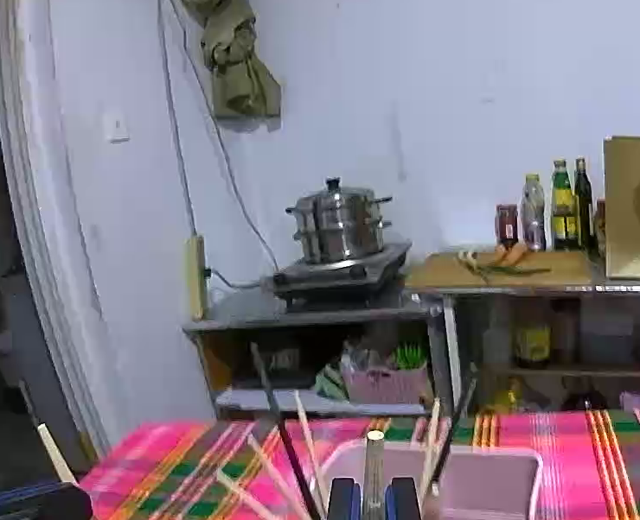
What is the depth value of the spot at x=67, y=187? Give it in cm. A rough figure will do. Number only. 120
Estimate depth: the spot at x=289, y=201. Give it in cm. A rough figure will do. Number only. 182
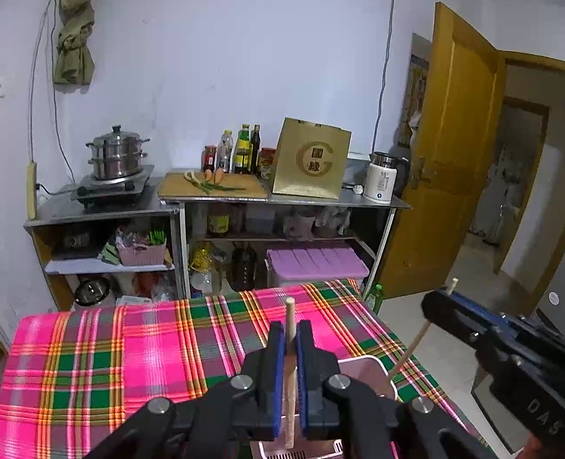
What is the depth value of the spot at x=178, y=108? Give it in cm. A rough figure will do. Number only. 122
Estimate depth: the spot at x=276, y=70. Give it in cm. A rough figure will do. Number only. 126
